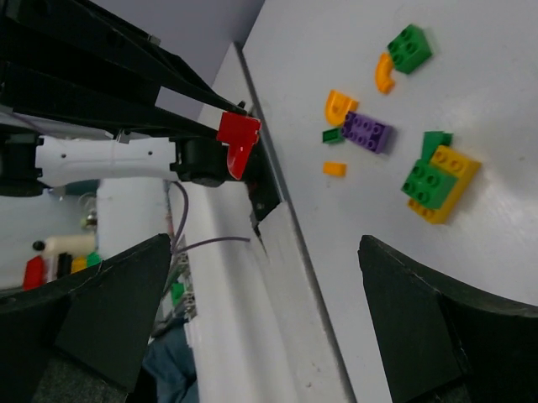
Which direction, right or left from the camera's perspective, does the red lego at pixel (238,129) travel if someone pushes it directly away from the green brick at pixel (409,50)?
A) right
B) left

B) left

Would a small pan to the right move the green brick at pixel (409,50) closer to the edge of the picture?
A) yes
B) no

B) no

